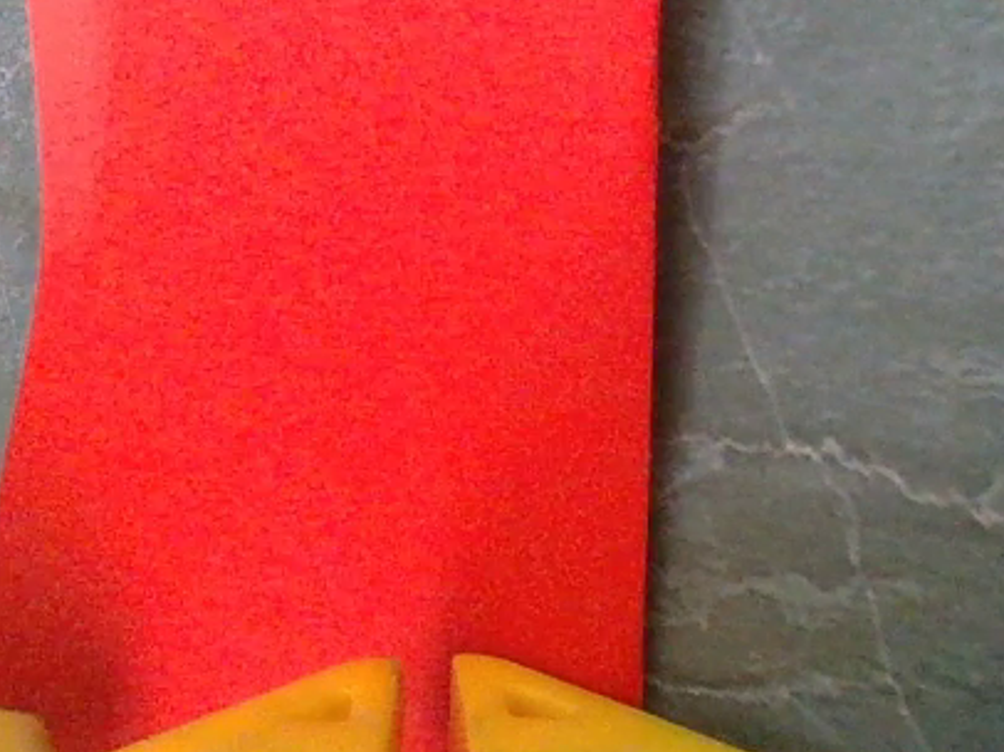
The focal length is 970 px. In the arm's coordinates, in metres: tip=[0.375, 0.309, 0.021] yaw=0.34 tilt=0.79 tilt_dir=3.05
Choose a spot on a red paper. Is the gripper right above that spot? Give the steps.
Red paper: pixel (335, 416)
Spot straight below the gripper: (443, 698)
Gap right in the image: about -0.014 m
Gap up in the image: about 0.026 m
Image right, in the arm's axes = (cos(yaw), sin(yaw)) = (cos(0.34), sin(0.34)) = (0.943, 0.333)
Image up, in the arm's axes = (-sin(yaw), cos(yaw)) = (-0.333, 0.943)
Move = gap right * image right + gap up * image up = -0.014 * (0.943, 0.333) + 0.026 * (-0.333, 0.943) = (-0.022, 0.020) m
Goal = tip + move = (0.375, 0.309) + (-0.022, 0.020) = (0.353, 0.329) m
Distance to move = sqrt((-0.022)^2 + 0.020^2) = 0.030 m
Lined up (within 0.02 m)? 0.030 >= 0.02, so no
